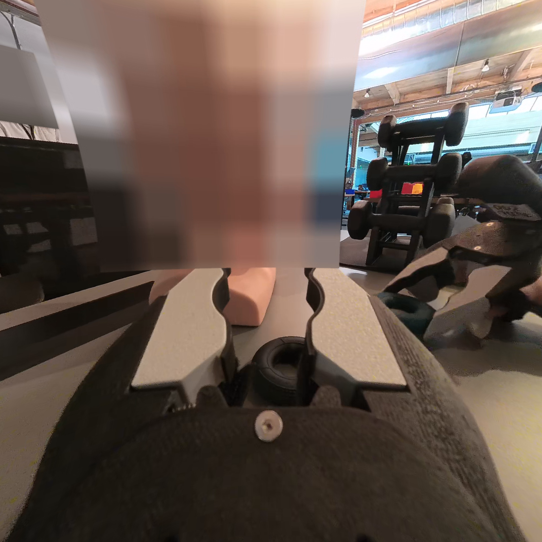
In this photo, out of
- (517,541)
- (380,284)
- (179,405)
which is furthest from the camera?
(380,284)

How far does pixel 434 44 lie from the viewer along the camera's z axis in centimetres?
305.5

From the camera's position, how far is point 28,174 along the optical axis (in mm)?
609

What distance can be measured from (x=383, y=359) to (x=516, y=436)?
0.579 ft

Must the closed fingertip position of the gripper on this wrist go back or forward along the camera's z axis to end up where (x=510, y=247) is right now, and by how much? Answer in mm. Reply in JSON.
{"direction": "forward", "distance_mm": 73}

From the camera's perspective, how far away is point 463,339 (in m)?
0.250

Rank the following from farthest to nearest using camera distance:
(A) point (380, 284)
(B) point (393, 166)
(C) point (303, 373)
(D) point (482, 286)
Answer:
1. (B) point (393, 166)
2. (A) point (380, 284)
3. (D) point (482, 286)
4. (C) point (303, 373)

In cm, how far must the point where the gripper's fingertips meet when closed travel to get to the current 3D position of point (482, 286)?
21.4

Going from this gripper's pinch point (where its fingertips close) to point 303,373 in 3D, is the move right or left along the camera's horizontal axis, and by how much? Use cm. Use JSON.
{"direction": "right", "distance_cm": 2.8}

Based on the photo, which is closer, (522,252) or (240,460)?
(240,460)

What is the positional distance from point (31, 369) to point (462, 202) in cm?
200.5

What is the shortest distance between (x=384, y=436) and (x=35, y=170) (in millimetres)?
931

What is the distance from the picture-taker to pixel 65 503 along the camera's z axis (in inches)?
1.65

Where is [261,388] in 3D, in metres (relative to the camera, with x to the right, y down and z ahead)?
(-0.008, 0.095, 0.184)

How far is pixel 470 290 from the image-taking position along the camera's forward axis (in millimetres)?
221

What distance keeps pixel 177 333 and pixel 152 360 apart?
0.011 m

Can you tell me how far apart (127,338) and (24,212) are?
0.815m

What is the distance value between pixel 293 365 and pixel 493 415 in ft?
0.496

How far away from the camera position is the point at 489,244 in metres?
0.242

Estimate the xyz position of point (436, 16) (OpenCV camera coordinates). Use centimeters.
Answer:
(192.7, -295.7, 264.2)

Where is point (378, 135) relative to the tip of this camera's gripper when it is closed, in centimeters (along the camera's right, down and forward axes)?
(22.5, -26.8, 32.2)

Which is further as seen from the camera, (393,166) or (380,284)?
(393,166)

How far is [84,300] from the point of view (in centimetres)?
35.9

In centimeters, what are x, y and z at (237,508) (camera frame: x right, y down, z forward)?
(-0.6, 4.1, 4.0)

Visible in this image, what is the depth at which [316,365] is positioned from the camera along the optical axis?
72 mm

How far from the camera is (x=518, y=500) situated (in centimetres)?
12.2
